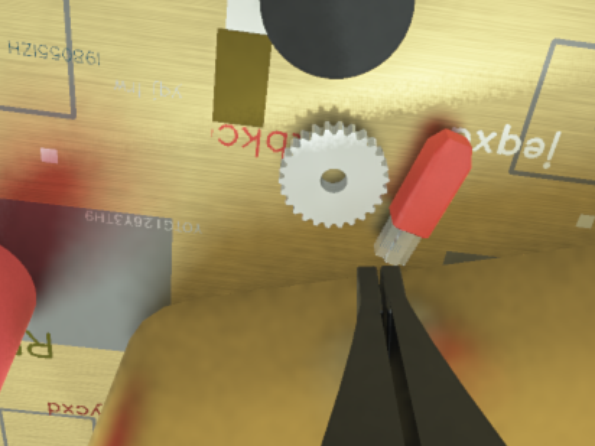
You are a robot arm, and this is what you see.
<question>What is the distance between the camera and the plug at (x=425, y=195) in mm?</question>
<answer>~200 mm.</answer>
<question>Which lies at a shorter distance from the camera: the gear at (x=334, y=155) or the cap at (x=337, y=3)?</question>
<answer>The cap.</answer>
<question>Need to know if point (x=15, y=393) is further from the camera than point (x=194, y=33). Write 1 for yes and 0 for no.</question>
<answer>1</answer>
<question>what depth is point (x=254, y=84) at
(in mm)</question>
<answer>~197 mm.</answer>
<question>How far off is the gear at (x=334, y=155) from point (x=15, y=393) in mm?</question>
<answer>~183 mm.</answer>
<question>I need to know: is point (x=226, y=363) over 330 mm from the camera? Write 1 for yes and 0 for no.</question>
<answer>0</answer>
<question>Estimate how far from the lens point (x=511, y=124) is. (in mm)</question>
<answer>~202 mm.</answer>
